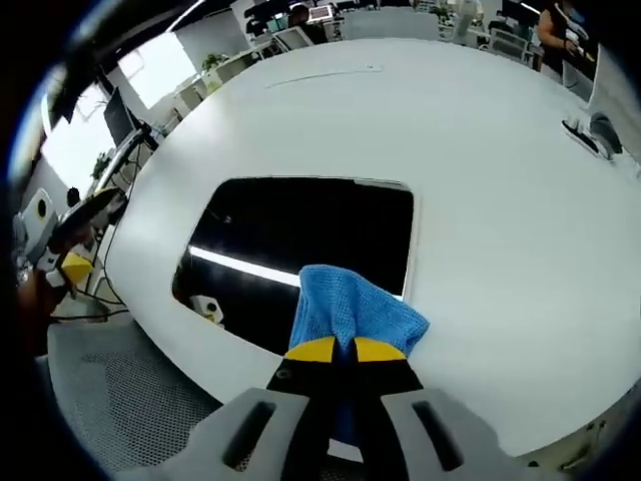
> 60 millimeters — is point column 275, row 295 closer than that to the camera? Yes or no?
no
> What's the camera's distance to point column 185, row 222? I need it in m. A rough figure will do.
0.23 meters
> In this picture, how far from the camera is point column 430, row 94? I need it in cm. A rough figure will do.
26 centimeters
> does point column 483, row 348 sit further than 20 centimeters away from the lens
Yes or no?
no
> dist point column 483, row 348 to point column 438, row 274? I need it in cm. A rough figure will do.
7 centimeters
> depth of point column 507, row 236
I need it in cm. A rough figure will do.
14 centimeters
